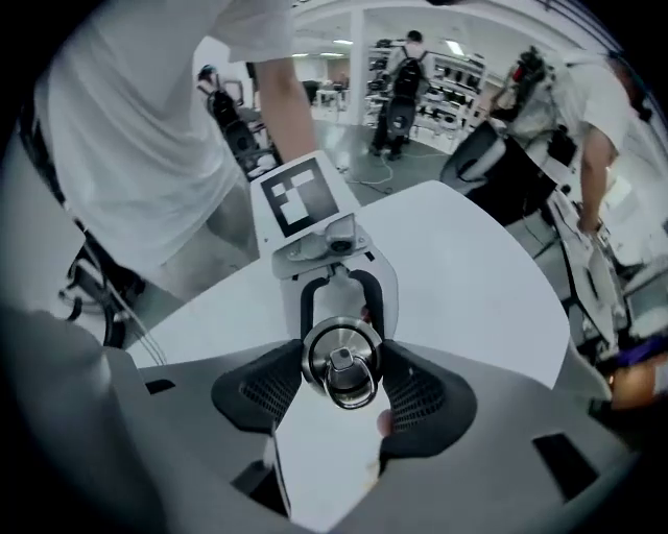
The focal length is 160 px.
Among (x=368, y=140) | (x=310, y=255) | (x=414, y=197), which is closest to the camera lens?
(x=310, y=255)

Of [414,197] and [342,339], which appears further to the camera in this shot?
[414,197]

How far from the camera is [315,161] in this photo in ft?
0.36

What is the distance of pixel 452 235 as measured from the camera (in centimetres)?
29.4

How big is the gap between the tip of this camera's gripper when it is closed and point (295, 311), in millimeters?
55

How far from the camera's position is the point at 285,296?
149 mm

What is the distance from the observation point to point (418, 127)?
234.1 cm

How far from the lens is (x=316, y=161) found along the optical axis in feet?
0.36

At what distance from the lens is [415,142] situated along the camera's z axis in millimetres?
2268

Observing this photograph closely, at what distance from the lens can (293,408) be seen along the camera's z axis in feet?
0.55

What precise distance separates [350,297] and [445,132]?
3470mm

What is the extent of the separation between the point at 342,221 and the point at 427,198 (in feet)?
1.12

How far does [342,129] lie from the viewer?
2.59m

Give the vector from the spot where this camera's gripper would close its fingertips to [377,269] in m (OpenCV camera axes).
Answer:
(0.044, -0.049, 0.047)

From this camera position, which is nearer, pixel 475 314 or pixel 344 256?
pixel 344 256

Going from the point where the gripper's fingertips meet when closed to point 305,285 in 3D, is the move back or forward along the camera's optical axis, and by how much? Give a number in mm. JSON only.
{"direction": "forward", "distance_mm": 45}

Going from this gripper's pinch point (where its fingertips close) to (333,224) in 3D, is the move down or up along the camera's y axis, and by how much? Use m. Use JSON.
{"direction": "up", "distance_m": 0.086}

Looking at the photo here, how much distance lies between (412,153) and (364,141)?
828mm

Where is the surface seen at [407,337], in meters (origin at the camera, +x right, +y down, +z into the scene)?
(0.098, 0.105, 0.208)

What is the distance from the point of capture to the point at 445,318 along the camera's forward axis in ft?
0.71

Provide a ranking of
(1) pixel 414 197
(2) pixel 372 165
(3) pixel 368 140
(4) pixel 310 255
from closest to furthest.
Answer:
(4) pixel 310 255 < (1) pixel 414 197 < (2) pixel 372 165 < (3) pixel 368 140

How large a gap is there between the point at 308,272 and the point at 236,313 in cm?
18.2

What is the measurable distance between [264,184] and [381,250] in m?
0.22

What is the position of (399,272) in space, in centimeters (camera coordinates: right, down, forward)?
(10.1, 1.3, 25.9)

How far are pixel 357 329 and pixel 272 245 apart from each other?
9.1 cm

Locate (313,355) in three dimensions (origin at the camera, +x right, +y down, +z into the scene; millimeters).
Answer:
(-17, 58, 92)

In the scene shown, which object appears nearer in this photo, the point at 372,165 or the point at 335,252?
the point at 335,252
